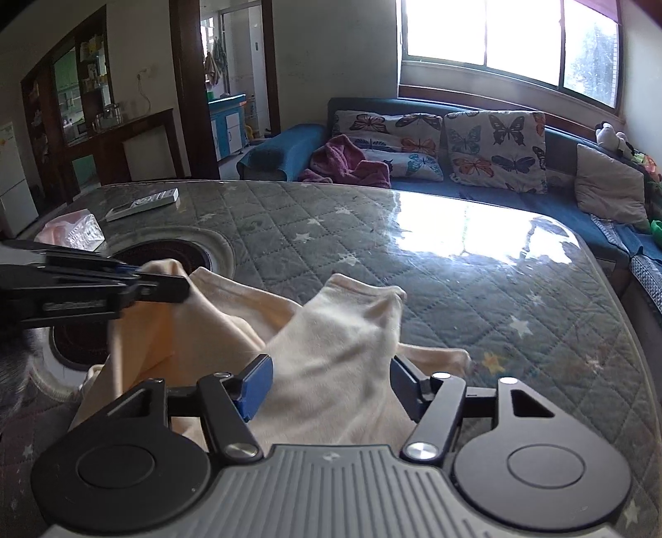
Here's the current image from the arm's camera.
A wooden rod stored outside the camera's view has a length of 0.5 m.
Find out if the quilted grey worktop at 413,257 is farther than 0.7 meters from the camera
Answer in JSON.
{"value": false}

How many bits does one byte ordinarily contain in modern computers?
Eight bits

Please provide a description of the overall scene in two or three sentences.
The photograph shows a living room with a table in the foreground, covered in a grey quilted pattern with stars, on which a cream cloth is bunched up in front of a black gripper. A second black gripper enters from the left, near a pink packet and a remote control. In the background, a blue sofa with patterned cushions stands beneath a bright window.

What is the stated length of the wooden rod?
0.5 m

How far away from the viewer does the remote control at 142,203 sit (metres)? Answer in JSON.
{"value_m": 0.482}

Is it the case that the cream garment at 331,343 is closer to the camera than the spot at 526,107? Answer in JSON.
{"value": true}

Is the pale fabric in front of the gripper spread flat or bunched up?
Bunched up

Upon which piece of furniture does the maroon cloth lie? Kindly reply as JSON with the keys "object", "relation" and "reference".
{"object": "maroon cloth", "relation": "on", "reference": "blue sofa"}

